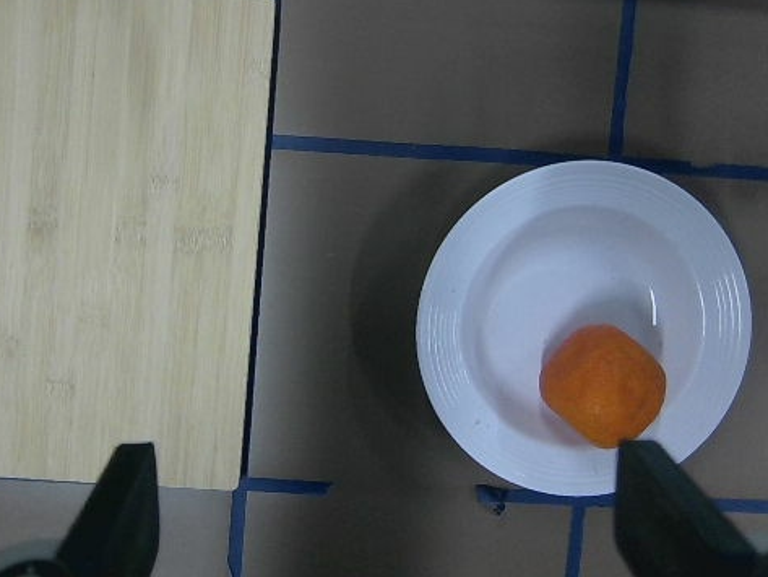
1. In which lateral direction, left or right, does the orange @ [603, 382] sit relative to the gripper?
right
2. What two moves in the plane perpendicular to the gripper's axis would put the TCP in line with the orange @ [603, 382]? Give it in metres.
right: 0.158, then down: 0.093
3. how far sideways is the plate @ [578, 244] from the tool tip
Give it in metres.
right: 0.161
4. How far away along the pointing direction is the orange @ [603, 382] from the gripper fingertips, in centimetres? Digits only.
29.3
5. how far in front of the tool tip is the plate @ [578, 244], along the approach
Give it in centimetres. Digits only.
35.6
